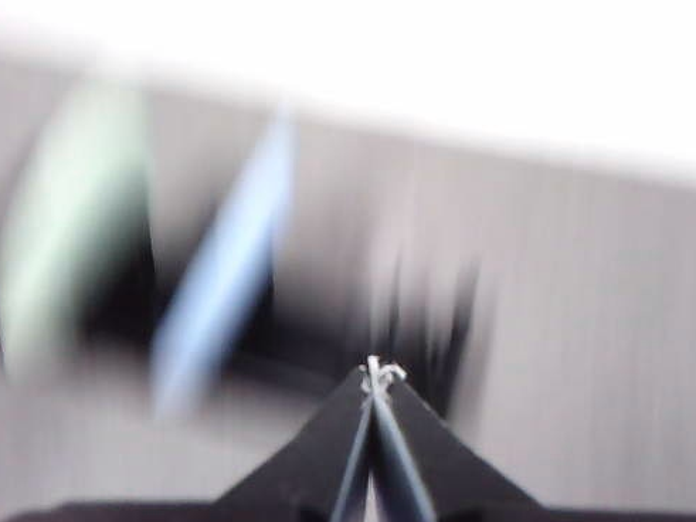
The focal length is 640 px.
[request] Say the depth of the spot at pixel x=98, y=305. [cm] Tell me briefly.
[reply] I'd say 54.9 cm.
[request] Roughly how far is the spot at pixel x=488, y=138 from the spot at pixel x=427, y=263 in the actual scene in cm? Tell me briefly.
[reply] It comes to 20.8 cm.
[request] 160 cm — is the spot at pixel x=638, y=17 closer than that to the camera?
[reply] yes
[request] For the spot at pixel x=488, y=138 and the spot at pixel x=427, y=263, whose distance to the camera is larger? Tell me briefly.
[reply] The spot at pixel x=488, y=138.
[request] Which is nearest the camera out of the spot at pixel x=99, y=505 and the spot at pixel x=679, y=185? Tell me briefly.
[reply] The spot at pixel x=99, y=505, it seems.
